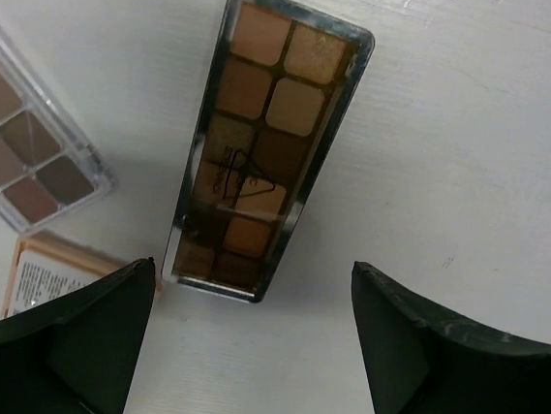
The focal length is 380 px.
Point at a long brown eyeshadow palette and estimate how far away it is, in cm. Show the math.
Position in the image: (267, 144)
Opposite edges: (194, 130), (322, 163)
Size in pixels = √((322 - 194)² + (163 - 130)²) = 132 px
Physical size ≈ 5.3 cm
Depth = focal length · physical size / size in pixels = 380 · 5.3 / 132 = 15.3 cm
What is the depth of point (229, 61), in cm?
13.7
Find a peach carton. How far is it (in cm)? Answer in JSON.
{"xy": [45, 275], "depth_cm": 18.3}
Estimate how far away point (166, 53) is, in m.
0.140
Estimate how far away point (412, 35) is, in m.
0.135
